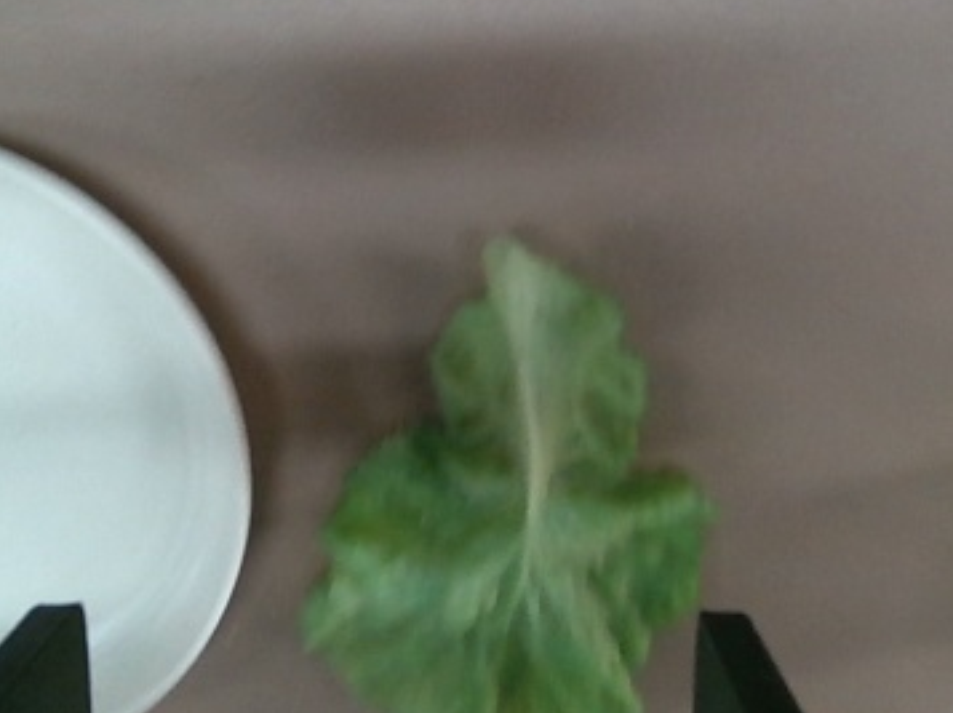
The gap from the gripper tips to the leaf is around 14.3 cm.
